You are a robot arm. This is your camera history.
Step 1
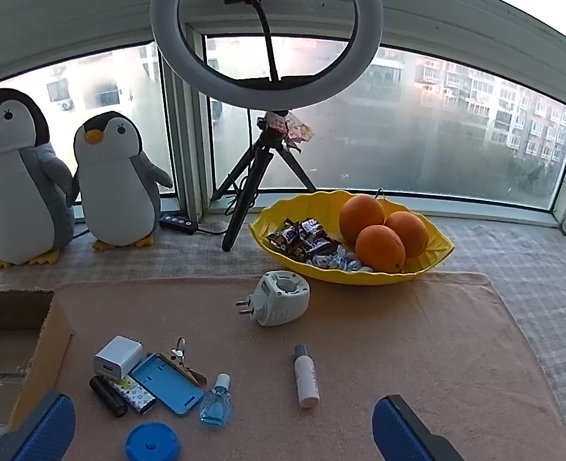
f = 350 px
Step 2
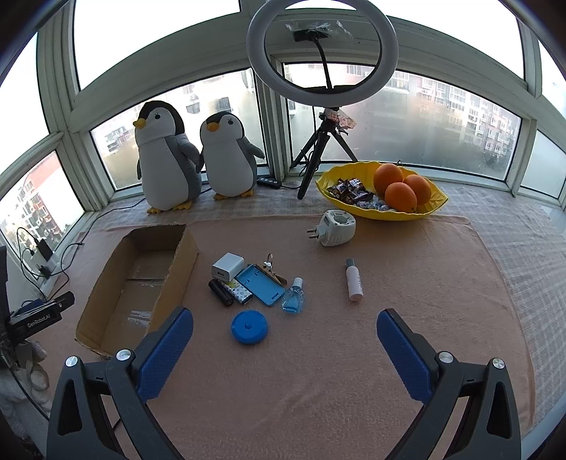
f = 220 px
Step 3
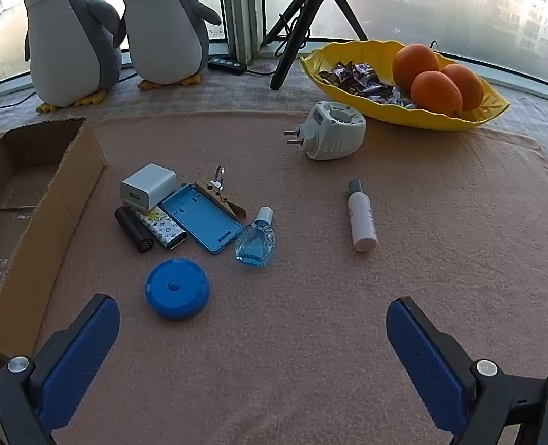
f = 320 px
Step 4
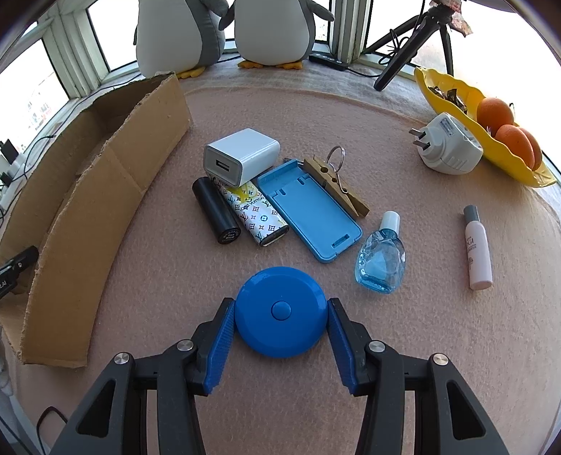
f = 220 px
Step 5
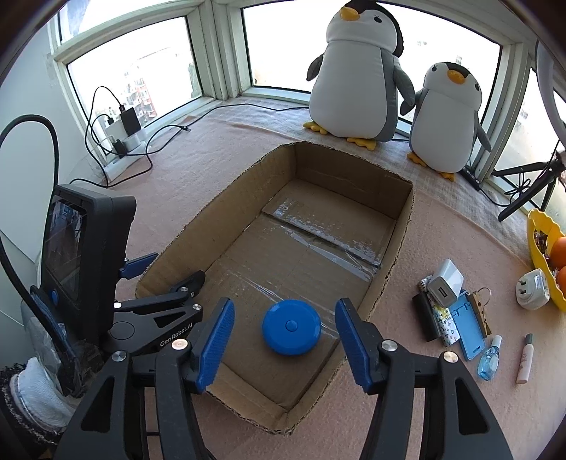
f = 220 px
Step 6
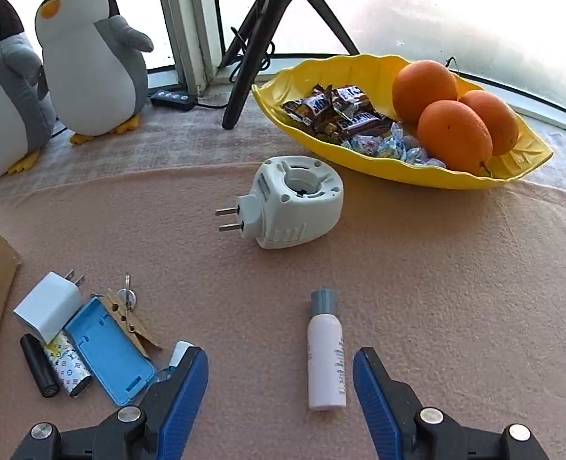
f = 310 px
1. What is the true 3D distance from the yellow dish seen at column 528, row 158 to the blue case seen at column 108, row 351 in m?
roughly 0.410 m
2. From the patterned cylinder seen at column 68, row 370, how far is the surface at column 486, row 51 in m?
roughly 0.615 m
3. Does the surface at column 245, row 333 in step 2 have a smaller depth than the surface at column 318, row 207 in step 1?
yep
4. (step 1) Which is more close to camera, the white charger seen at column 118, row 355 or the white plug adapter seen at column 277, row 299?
the white charger
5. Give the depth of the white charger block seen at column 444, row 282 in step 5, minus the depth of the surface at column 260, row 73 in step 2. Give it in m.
-0.128 m
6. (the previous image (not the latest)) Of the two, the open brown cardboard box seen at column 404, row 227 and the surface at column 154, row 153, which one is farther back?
the surface at column 154, row 153
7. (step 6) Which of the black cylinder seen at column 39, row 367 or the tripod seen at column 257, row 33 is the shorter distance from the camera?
the black cylinder
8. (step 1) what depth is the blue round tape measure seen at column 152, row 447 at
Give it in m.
roughly 0.250 m
